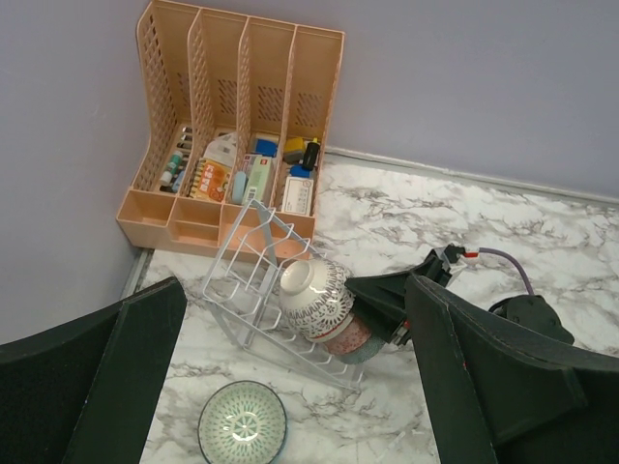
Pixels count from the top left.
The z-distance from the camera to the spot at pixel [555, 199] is 87.2 cm.
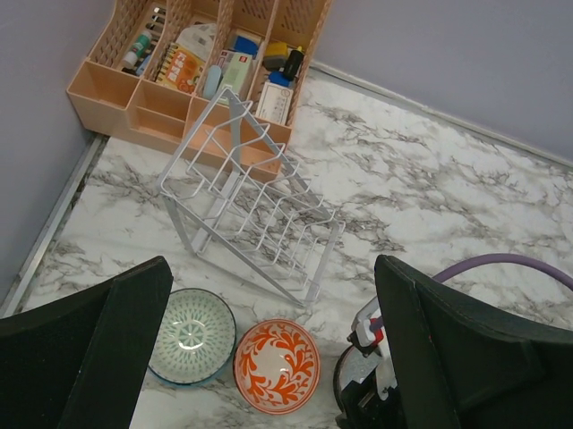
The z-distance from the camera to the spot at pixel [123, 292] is 10.7 cm.
